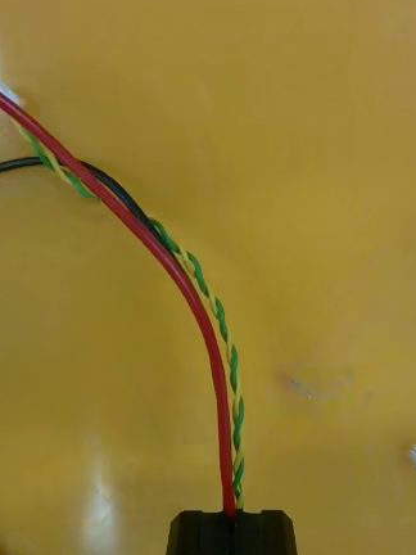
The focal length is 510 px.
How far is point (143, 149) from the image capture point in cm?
10.6

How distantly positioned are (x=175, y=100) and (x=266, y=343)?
0.185 feet

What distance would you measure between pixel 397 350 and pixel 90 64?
0.09 metres

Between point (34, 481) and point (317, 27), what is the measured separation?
0.12m

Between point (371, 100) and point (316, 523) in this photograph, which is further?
point (316, 523)

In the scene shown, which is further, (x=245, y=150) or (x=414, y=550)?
(x=414, y=550)

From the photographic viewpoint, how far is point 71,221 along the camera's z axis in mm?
110

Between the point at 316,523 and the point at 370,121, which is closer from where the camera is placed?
the point at 370,121

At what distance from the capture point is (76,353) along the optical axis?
0.12 meters

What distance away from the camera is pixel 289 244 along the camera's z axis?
4.34 inches

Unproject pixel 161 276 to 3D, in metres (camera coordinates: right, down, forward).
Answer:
(-0.010, 0.000, 0.113)

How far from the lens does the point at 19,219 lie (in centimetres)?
11.0

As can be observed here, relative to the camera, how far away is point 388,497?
0.413 ft

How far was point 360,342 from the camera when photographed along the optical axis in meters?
0.12

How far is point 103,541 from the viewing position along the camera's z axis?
5.19 inches

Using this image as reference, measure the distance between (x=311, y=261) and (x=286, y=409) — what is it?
0.120ft

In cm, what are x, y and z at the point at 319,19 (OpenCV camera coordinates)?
(2.2, -5.1, 9.8)

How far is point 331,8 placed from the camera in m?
0.10

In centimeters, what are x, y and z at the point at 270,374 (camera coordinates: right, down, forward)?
(1.5, 2.3, 11.8)

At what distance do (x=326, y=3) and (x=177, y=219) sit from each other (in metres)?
0.05

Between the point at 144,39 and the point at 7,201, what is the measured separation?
44mm
